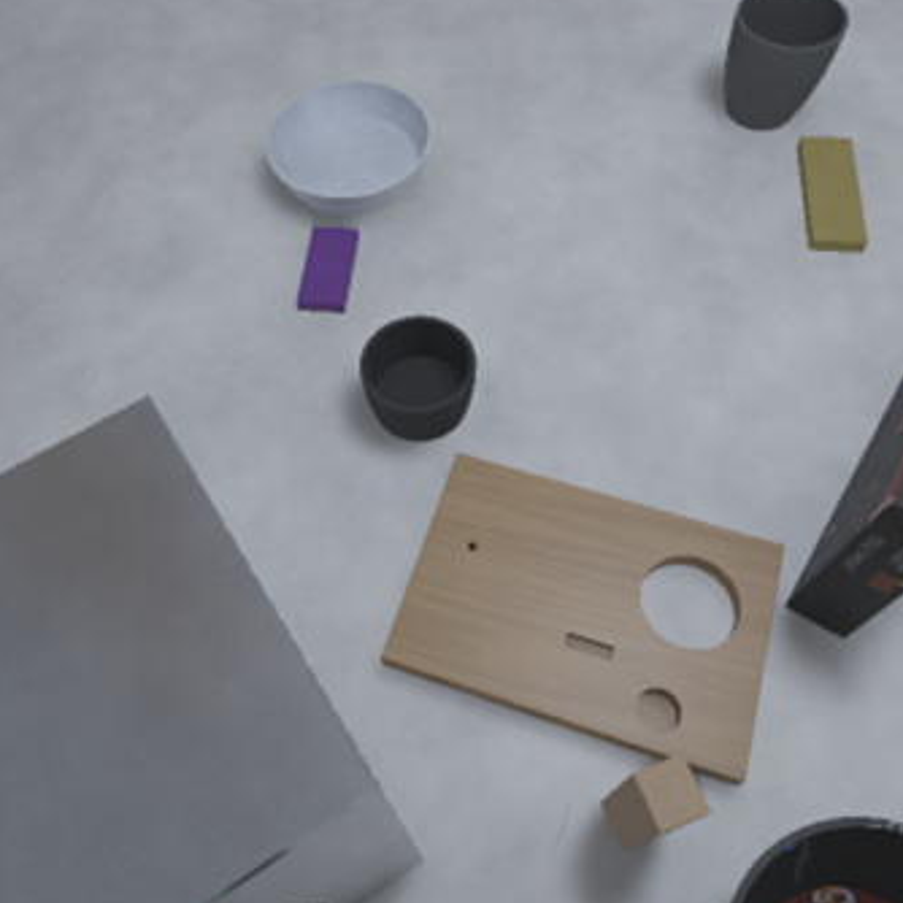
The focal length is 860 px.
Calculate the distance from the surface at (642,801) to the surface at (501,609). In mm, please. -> 111 millimeters.
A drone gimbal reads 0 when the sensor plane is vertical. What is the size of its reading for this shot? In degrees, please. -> 61 deg.
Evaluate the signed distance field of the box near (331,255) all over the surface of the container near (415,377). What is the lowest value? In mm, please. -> 44 millimeters.
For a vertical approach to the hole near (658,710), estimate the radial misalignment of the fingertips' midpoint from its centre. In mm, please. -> 107 millimeters.
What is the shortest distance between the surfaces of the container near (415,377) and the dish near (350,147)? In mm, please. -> 96 millimeters.
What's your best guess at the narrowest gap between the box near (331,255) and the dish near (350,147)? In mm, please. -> 11 millimeters.
